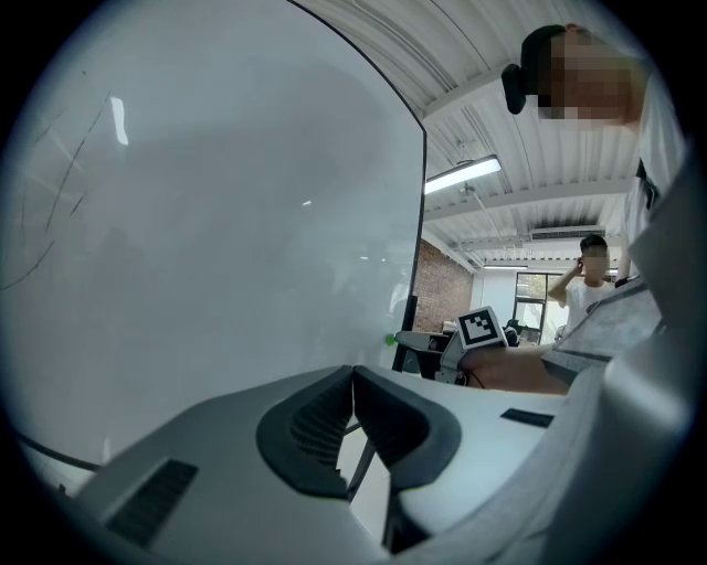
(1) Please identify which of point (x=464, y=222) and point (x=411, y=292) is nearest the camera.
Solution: point (x=411, y=292)
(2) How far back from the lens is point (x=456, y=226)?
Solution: 309 centimetres
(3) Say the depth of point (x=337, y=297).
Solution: 25 centimetres
